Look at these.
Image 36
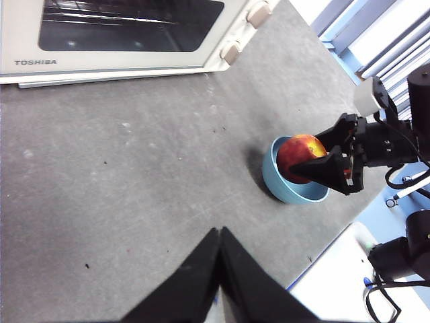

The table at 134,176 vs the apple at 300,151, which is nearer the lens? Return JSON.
{"estimate": "table"}
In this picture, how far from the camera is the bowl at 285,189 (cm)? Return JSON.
{"estimate_cm": 44.8}
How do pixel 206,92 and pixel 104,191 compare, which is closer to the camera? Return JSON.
{"estimate": "pixel 104,191"}
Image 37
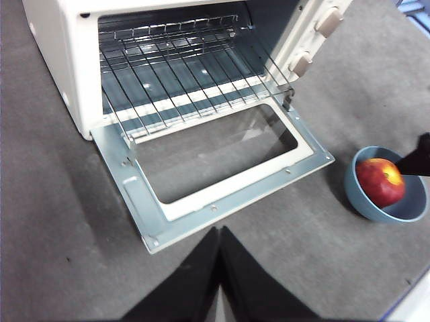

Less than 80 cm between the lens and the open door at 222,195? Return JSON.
{"estimate": true}
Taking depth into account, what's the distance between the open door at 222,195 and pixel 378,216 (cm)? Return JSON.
{"estimate_cm": 22.0}
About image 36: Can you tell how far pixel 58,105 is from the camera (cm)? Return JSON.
{"estimate_cm": 37.7}
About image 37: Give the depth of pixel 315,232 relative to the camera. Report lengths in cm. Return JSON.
{"estimate_cm": 42.7}
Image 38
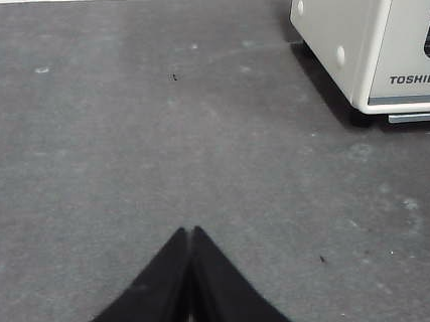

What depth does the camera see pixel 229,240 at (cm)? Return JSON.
{"estimate_cm": 28.9}
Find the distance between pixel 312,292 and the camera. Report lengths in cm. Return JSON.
{"estimate_cm": 26.1}
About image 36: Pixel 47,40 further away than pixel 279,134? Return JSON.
{"estimate": false}
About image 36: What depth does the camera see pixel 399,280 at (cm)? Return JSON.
{"estimate_cm": 52.7}
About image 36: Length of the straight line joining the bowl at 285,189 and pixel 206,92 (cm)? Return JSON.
{"estimate_cm": 22.8}
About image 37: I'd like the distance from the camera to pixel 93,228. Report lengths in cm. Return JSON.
{"estimate_cm": 34.4}
